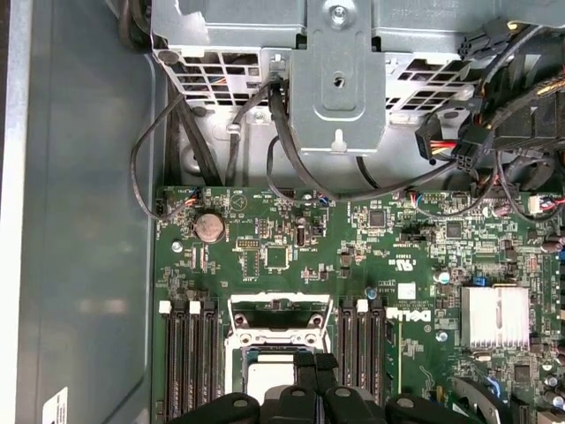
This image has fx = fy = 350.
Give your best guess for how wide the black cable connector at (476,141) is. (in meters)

0.015 m

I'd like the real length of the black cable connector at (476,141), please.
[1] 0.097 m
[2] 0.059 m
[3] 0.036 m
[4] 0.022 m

[4] 0.022 m

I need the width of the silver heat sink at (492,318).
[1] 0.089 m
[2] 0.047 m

[2] 0.047 m

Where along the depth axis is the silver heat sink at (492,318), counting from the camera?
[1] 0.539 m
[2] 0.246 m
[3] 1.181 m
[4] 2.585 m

[2] 0.246 m

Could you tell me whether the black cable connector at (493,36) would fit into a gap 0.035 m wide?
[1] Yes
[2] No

[1] Yes

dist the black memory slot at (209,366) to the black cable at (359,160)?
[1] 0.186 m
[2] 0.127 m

[1] 0.186 m

